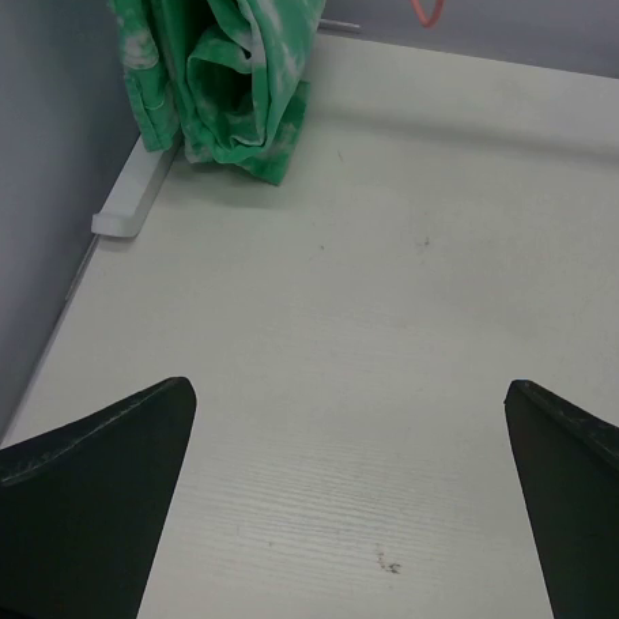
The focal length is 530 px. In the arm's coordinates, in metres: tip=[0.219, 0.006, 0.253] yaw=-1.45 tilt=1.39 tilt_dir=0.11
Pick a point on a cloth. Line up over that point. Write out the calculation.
Cloth: pixel (214, 60)
Going straight down, the gripper lands at: (337, 524)
Gap right in the image: about -0.102 m
Gap up in the image: about 0.296 m
Image right, in the arm's axes = (cos(yaw), sin(yaw)) = (cos(-1.45), sin(-1.45)) = (0.121, -0.993)
Image up, in the arm's axes = (-sin(yaw), cos(yaw)) = (0.993, 0.121)
Move = gap right * image right + gap up * image up = -0.102 * (0.121, -0.993) + 0.296 * (0.993, 0.121) = (0.282, 0.137) m
New position = tip + move = (0.219, 0.006) + (0.282, 0.137) = (0.501, 0.143) m
Length of the move = sqrt(0.282^2 + 0.137^2) = 0.314 m
Already lined up (within 0.02 m)? 0.314 >= 0.02, so no
